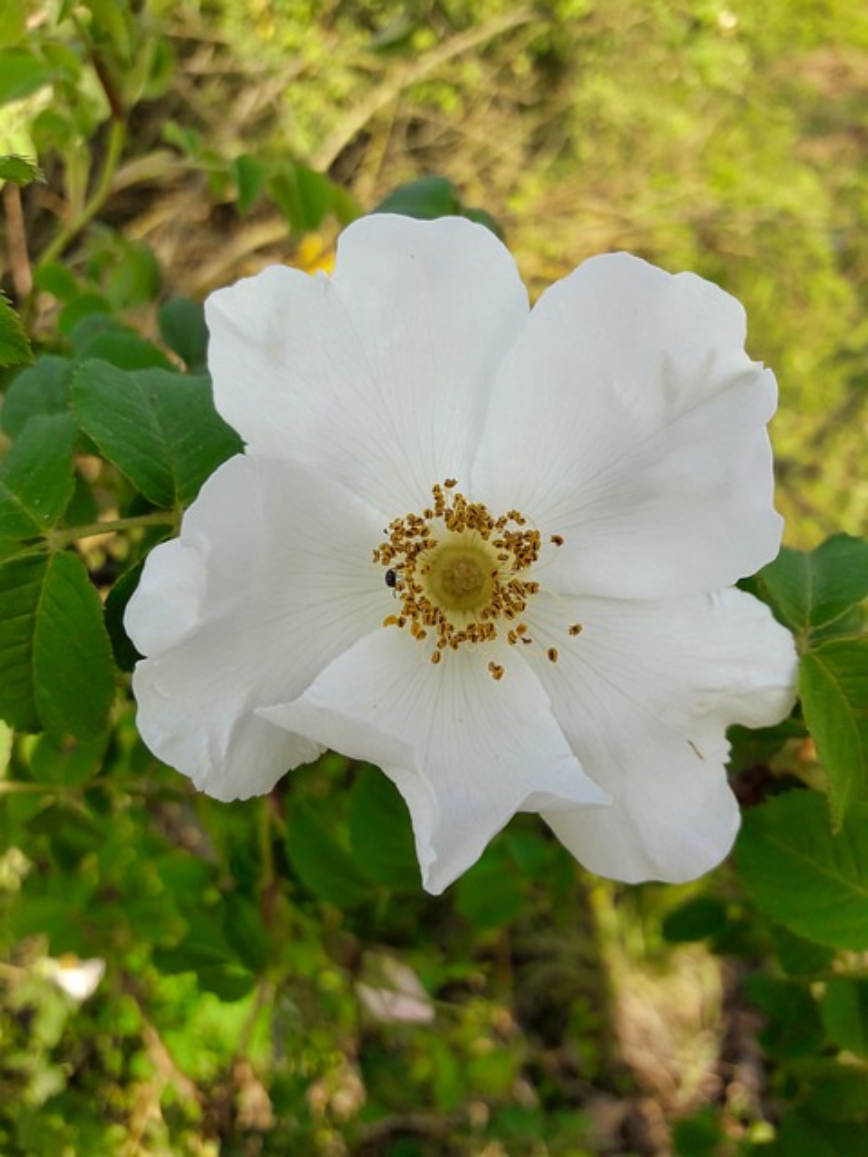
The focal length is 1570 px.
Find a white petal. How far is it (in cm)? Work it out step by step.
Pixel: (443, 742)
Opposite edges: (320, 677), (603, 803)
Apparent span = √((603 − 320)² + (803 − 677)²) = 310 px
Actual span ≈ 3.2 cm
Depth = focal length × actual span / apparent span = 1570 × 3.2 / 310 = 16.2 cm
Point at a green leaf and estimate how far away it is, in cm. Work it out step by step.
Pixel: (71, 653)
Opposite edges: (64, 552), (76, 738)
Apparent span = √((76 − 64)² + (738 − 552)²) = 186 px
Actual span ≈ 1.9 cm
Depth = focal length × actual span / apparent span = 1570 × 1.9 / 186 = 16.0 cm
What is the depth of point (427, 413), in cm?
16.9
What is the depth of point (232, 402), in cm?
15.8
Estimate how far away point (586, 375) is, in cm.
16.2
